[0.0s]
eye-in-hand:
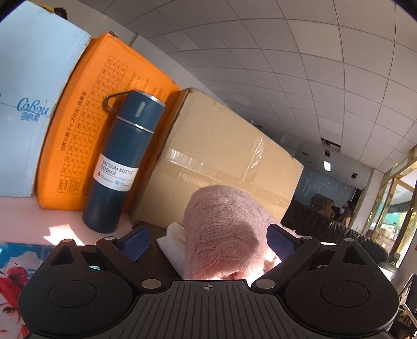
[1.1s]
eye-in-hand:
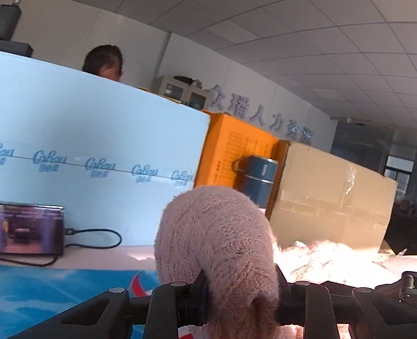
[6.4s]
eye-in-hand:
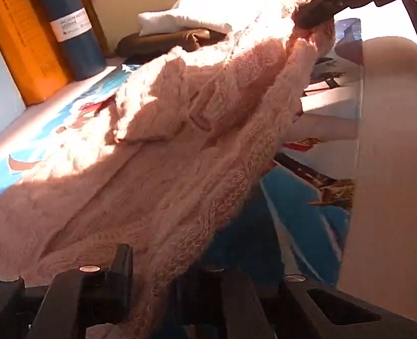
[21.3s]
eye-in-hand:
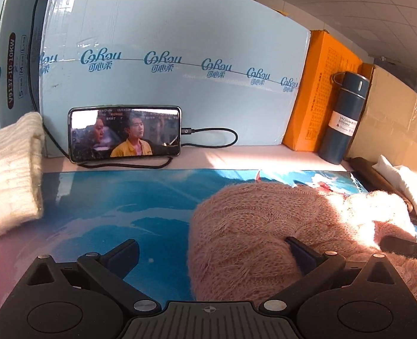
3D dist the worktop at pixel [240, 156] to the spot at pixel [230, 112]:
0.3 feet
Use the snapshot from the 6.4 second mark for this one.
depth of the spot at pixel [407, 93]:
0.9 feet
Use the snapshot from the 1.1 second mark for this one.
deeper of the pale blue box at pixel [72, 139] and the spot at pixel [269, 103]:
the spot at pixel [269, 103]
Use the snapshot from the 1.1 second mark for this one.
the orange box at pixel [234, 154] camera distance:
2.0 feet
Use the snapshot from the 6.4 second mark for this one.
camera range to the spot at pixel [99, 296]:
0.3 feet
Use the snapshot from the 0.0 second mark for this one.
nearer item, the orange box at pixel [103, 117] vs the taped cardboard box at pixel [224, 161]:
the orange box
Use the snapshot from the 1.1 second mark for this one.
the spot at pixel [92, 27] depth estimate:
11.5 feet
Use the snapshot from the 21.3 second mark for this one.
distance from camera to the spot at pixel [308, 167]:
1.4 feet
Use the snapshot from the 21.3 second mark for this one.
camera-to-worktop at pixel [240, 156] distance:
1.3 feet
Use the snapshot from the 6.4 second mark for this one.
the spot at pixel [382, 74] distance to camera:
1.0 feet
